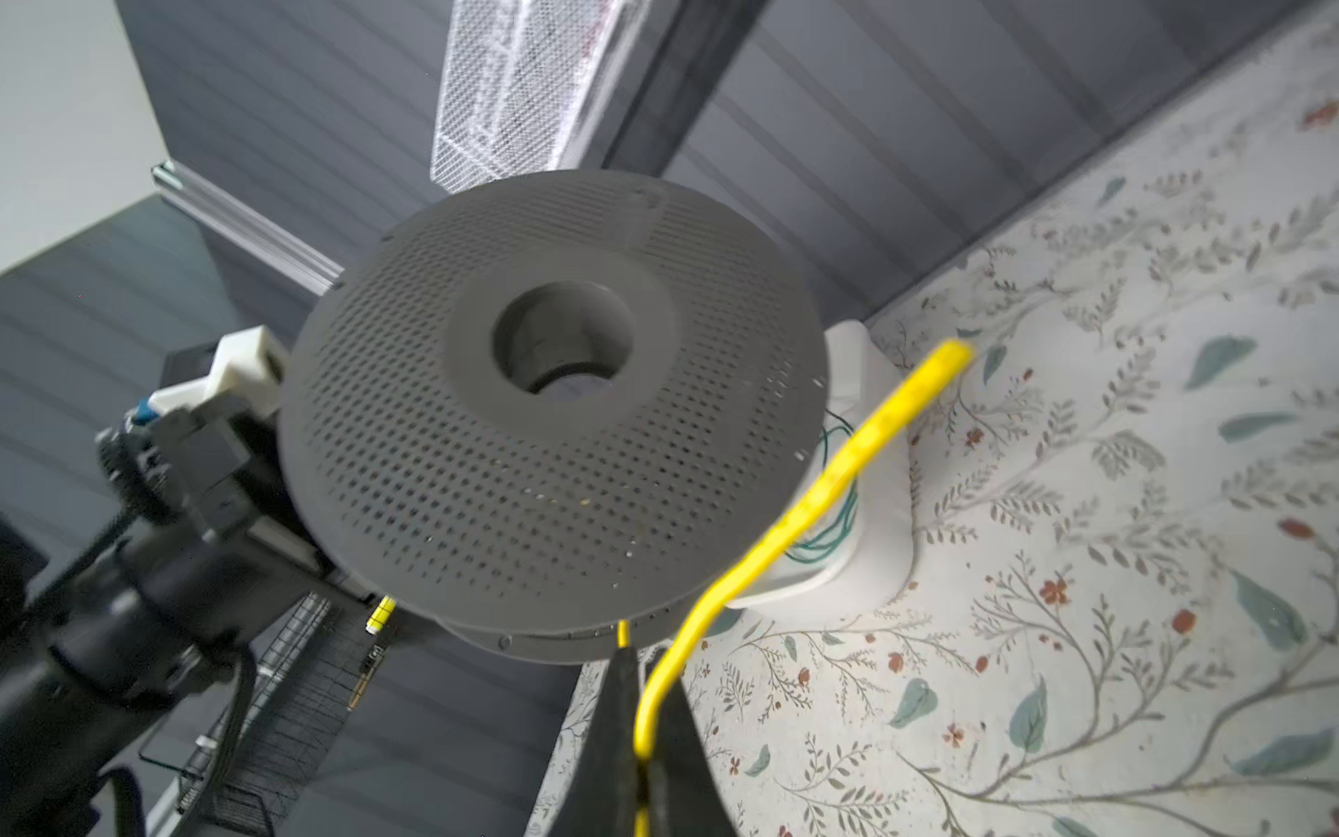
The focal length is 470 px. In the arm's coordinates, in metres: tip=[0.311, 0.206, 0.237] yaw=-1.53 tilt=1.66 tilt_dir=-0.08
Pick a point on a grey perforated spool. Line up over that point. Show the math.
Grey perforated spool: at (541, 518)
Going straight down, the gripper lands: below the image
Gap right in the image ~ -0.016 m
Gap up in the image ~ 0.055 m
Image right, in the arm's axes = (cos(yaw), sin(yaw)) = (cos(-1.53), sin(-1.53)) = (0.041, -0.999)
Image up, in the arm's axes = (-sin(yaw), cos(yaw)) = (0.999, 0.041)
Move = gap right * image right + gap up * image up = -0.016 * (0.041, -0.999) + 0.055 * (0.999, 0.041) = (0.054, 0.018) m
Target = tip + move = (0.311, 0.206) + (0.054, 0.018) = (0.365, 0.224) m
Distance to move = sqrt(0.054**2 + 0.018**2) = 0.057 m
Lined up already (within 0.02 m)? 0.057 >= 0.02, so no
